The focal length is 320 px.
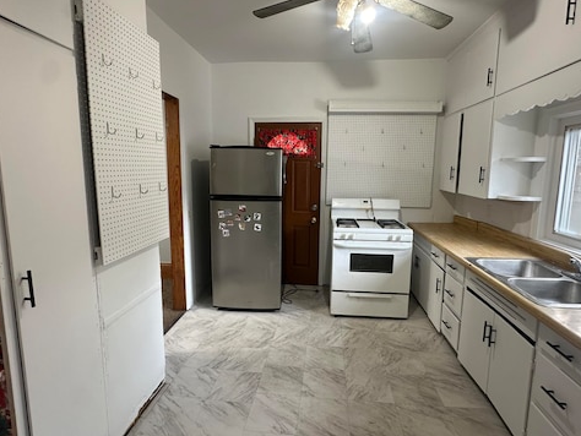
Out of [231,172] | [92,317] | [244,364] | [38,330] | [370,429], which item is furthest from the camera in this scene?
[231,172]

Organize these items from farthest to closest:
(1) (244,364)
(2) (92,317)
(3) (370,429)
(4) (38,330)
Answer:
1. (1) (244,364)
2. (3) (370,429)
3. (2) (92,317)
4. (4) (38,330)

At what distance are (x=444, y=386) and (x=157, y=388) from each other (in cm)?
189

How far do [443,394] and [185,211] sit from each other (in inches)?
100.0

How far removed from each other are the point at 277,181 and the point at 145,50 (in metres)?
1.61

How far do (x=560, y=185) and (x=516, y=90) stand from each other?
735 millimetres

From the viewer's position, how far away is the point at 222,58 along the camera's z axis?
3483 millimetres

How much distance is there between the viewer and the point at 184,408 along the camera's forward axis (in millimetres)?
2000

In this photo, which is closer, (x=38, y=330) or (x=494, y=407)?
(x=38, y=330)

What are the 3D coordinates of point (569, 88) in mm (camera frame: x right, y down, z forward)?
(1445, -672, 1621)

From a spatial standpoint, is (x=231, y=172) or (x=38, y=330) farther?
(x=231, y=172)

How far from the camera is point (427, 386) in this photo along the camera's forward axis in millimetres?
2167

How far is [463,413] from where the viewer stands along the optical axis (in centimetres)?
193

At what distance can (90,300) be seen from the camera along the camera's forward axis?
4.72ft

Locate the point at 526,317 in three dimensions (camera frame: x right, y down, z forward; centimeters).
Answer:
(118, 49, 159)

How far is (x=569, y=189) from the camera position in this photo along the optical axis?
7.14ft

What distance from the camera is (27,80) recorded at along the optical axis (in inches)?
43.2

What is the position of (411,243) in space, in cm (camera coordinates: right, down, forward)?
(112, 23, 295)

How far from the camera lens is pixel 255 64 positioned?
361 cm

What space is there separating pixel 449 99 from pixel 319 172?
156cm

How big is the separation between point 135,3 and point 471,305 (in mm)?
2739

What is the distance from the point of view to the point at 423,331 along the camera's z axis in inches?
113
